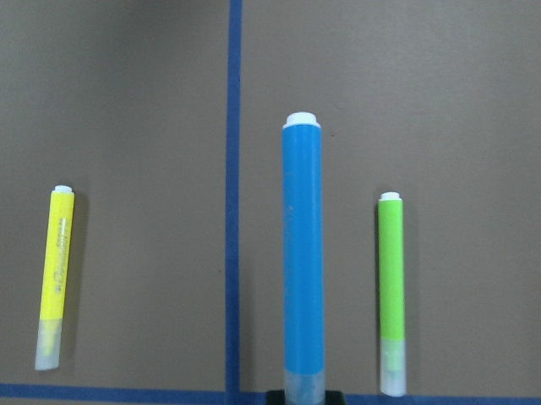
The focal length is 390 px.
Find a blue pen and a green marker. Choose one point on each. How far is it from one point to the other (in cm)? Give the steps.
Blue pen: at (301, 134), depth ≈ 14.2 cm
Green marker: at (390, 206), depth ≈ 26.3 cm
Offset across the image ≈ 7.5 cm
Depth offset = 26.3 - 14.2 = 12.1 cm
Total distance = √(offset across the image² + depth offset²) = √(7.5² + 12.1²) = 14.2 cm
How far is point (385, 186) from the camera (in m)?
0.279
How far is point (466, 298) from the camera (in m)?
0.264
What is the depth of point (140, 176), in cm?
29.9
